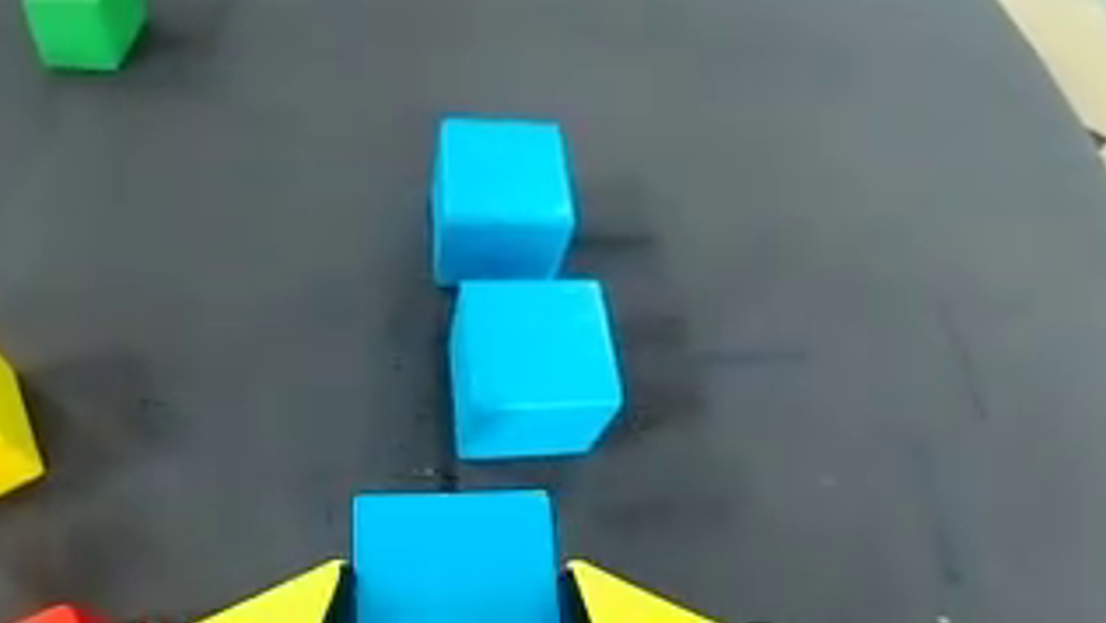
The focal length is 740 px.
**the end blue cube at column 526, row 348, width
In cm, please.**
~3.3 centimetres

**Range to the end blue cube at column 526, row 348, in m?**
~0.146 metres

